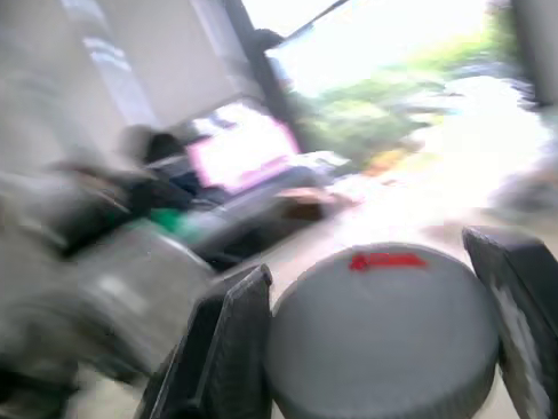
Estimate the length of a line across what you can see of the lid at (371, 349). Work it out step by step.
Physical size: about 4.2 cm
Opposite edges: (266, 349), (497, 349)
Apparent size = 497 - 266 = 231 px
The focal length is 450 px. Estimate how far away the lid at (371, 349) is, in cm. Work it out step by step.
Depth = focal length * physical size / apparent size = 450 * 4.2 / 231 = 8.2 cm
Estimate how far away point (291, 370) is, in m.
0.08
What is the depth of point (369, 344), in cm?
8.3
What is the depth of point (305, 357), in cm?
8.4
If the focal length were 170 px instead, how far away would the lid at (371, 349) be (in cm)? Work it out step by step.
Depth = focal length * physical size / apparent size = 170 * 4.2 / 231 = 3.1 cm
